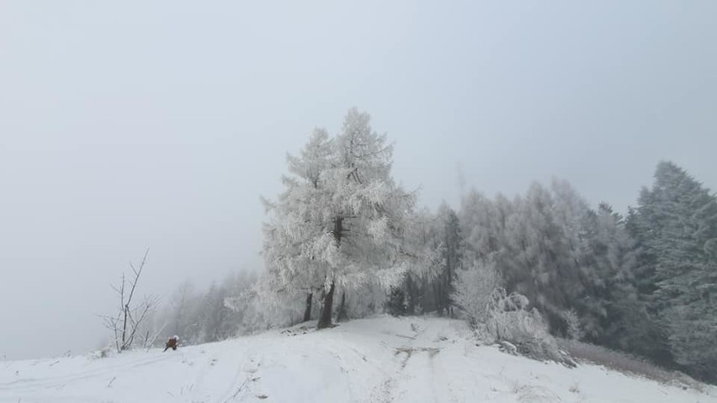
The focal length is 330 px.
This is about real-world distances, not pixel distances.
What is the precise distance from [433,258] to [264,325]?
15547 millimetres

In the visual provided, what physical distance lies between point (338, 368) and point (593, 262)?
36913 millimetres

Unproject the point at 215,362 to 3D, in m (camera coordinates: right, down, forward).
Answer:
(-3.46, 3.90, 8.12)

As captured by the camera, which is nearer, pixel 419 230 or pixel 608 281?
pixel 419 230

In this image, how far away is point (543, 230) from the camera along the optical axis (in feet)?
125

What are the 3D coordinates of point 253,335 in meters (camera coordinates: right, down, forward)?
(-4.99, 6.37, 15.93)

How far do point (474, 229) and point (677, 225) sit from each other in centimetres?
1881

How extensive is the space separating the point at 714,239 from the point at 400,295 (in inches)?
1055

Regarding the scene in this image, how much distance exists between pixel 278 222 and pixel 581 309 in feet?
108

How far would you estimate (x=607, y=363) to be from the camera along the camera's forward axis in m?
13.8

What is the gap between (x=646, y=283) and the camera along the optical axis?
102 feet

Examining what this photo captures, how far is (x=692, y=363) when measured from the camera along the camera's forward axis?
25.2m

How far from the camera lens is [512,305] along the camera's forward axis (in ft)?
45.5

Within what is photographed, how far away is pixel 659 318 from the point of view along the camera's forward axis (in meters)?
28.6

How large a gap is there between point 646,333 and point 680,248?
8.09 meters

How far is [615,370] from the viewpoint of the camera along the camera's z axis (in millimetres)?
12406

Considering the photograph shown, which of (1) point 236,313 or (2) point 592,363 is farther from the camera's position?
(1) point 236,313

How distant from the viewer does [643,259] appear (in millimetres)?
32594

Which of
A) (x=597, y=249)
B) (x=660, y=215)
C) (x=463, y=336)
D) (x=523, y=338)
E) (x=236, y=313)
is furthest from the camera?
(x=236, y=313)

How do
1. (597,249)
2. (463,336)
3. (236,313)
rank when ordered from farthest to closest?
(236,313)
(597,249)
(463,336)

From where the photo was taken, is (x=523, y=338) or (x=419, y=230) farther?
(x=419, y=230)

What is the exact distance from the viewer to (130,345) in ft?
28.2

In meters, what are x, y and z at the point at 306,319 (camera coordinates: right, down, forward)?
(-2.91, 6.62, 18.81)
